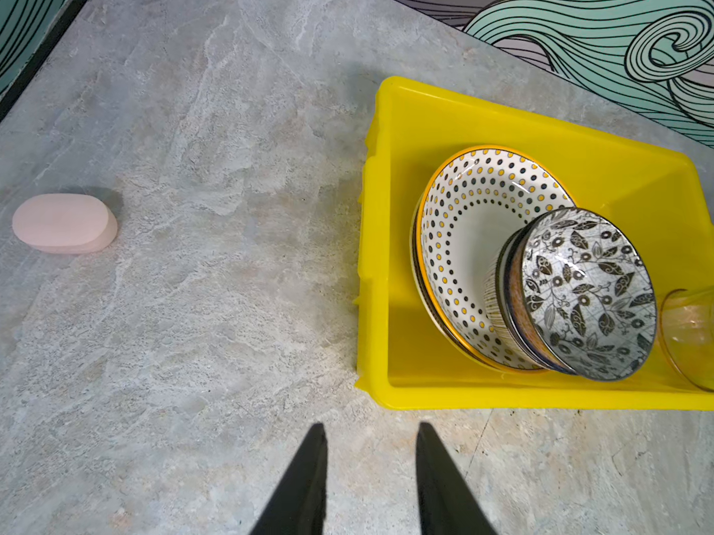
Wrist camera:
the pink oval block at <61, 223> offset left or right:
left 0.227m
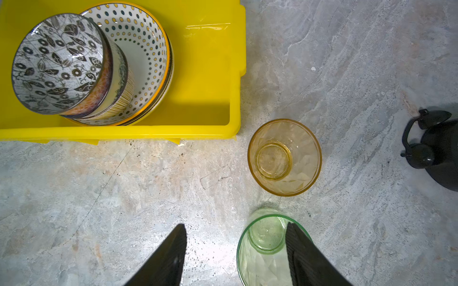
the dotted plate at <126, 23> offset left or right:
left 0.190m
